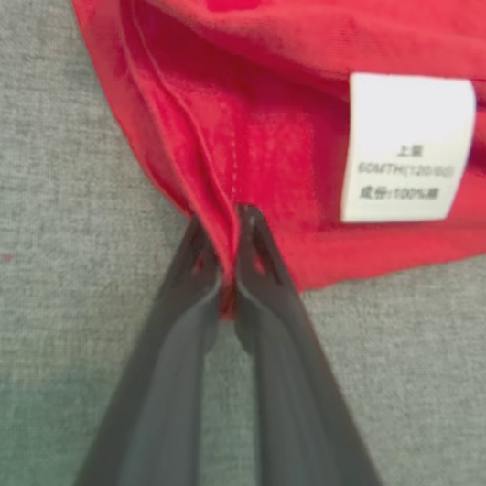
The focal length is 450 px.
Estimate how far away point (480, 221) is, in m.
0.113
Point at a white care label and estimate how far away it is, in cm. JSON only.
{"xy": [406, 149], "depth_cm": 9.4}
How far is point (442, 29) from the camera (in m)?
0.132
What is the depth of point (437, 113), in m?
0.095
